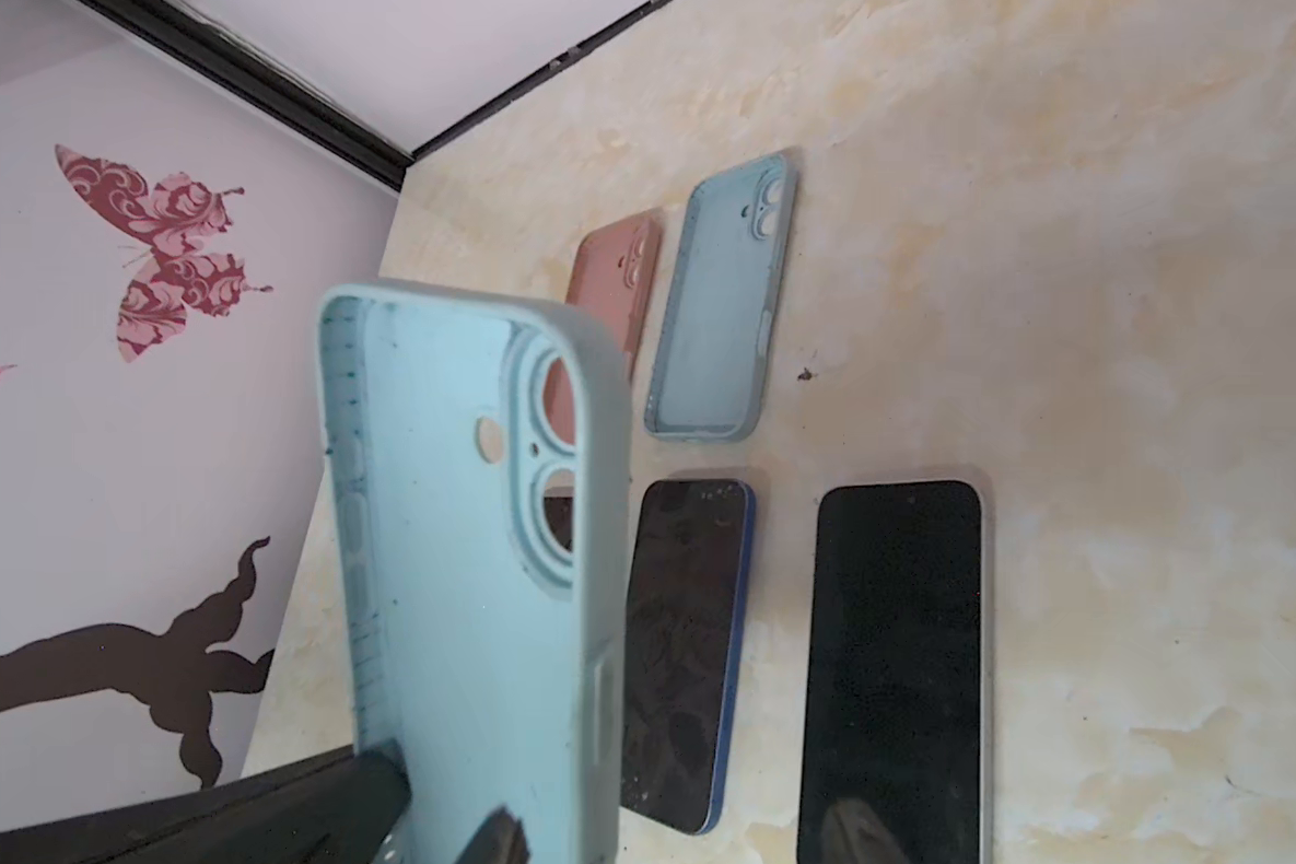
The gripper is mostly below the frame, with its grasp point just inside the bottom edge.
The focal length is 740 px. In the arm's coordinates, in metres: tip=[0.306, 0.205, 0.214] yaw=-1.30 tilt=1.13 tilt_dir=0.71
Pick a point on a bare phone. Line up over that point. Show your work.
Bare phone: at (896, 689)
Spot straight below the gripper: (1099, 844)
Gap right in the picture ≈ -0.055 m
Gap up in the picture ≈ 0.048 m
Picture right, in the arm's axes = (cos(yaw), sin(yaw)) = (cos(-1.30), sin(-1.30)) = (0.267, -0.964)
Picture up, in the arm's axes = (-sin(yaw), cos(yaw)) = (0.964, 0.267)
Move = gap right * picture right + gap up * picture up = -0.055 * (0.267, -0.964) + 0.048 * (0.964, 0.267) = (0.032, 0.066) m
New position = tip + move = (0.306, 0.205) + (0.032, 0.066) = (0.338, 0.271) m
Distance to move = sqrt(0.032^2 + 0.066^2) = 0.073 m
Lined up before moving (within 0.02 m)? 0.073 >= 0.02, so no
